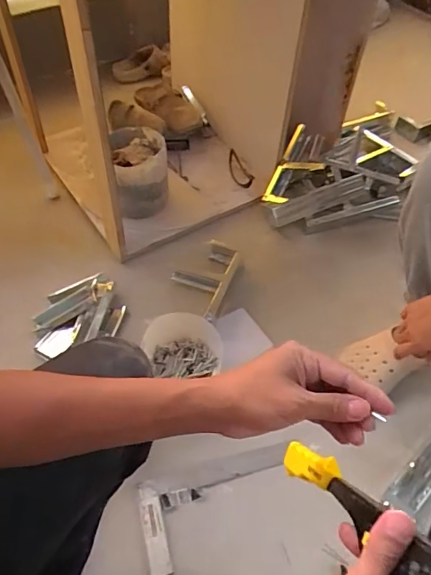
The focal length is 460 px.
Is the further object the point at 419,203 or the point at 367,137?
the point at 367,137

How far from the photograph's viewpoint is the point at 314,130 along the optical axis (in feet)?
3.881

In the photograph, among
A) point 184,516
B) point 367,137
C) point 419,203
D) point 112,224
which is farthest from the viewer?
point 367,137

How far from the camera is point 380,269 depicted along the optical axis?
1084 mm

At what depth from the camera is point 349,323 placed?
1.071 metres

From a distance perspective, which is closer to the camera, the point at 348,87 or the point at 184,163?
the point at 348,87

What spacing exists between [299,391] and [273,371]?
0.027m

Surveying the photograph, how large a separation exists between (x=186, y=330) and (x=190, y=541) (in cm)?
36.0

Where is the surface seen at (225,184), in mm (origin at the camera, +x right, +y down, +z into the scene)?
(27, -272, 1214)

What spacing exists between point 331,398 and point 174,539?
1.558 feet

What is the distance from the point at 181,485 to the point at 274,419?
46.7 centimetres

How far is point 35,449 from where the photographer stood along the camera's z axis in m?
0.400

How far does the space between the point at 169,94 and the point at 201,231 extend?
395 mm

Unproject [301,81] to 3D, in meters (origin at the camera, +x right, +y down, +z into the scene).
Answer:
(0.209, -0.499, 1.111)

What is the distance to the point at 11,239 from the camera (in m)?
1.150

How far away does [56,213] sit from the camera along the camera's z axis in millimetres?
1159

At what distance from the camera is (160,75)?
145.3cm

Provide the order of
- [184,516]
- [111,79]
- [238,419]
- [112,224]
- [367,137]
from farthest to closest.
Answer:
1. [111,79]
2. [367,137]
3. [112,224]
4. [184,516]
5. [238,419]

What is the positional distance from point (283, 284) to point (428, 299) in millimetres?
423

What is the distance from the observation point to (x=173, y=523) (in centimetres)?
73.0

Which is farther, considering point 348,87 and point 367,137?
point 367,137

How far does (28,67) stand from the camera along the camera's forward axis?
1328 mm

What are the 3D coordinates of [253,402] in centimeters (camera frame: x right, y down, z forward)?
(3.1, 9.4, 37.2)
